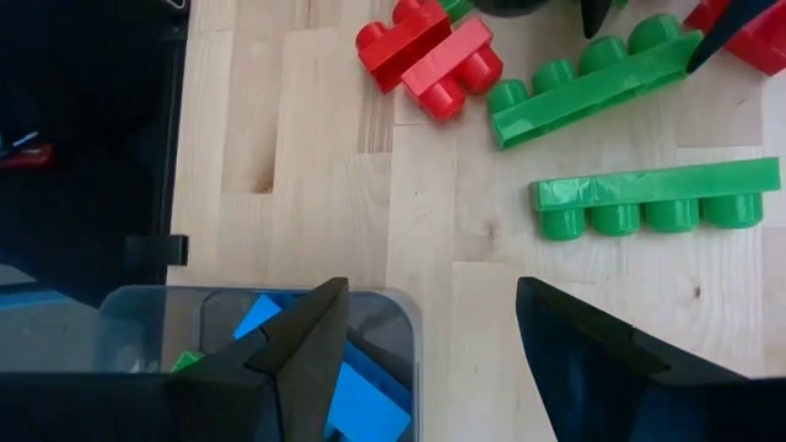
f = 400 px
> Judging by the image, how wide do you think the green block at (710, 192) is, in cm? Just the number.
3.8
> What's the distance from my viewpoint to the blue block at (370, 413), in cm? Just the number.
24.6
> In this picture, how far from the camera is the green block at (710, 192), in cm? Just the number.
22.1
